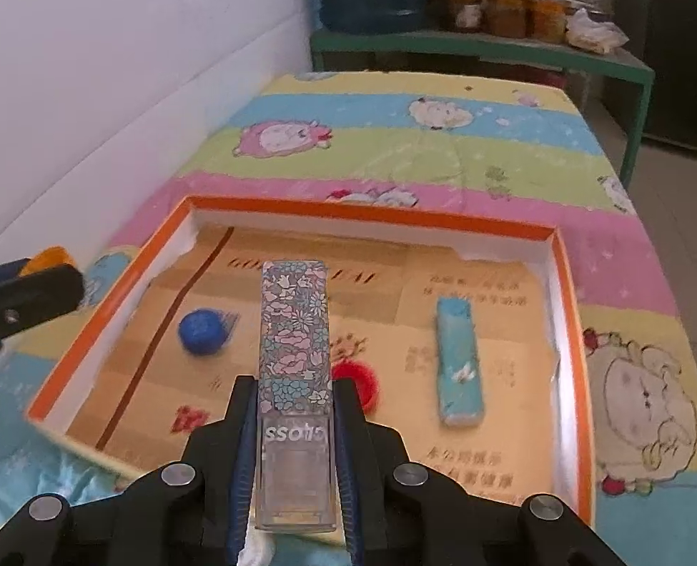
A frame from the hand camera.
point-to-point distance the cartoon bedspread near 650,401–the orange-rimmed box near 565,286 (inches):
3.8
how much farther the spot at 8,208 is than the cartoon bedspread near 650,401 (inches):
1.4
the long floral-print case near 294,358 depth (from camera) (inches):
4.6
camera depth of the light blue bar near 459,361 (inches):
9.5
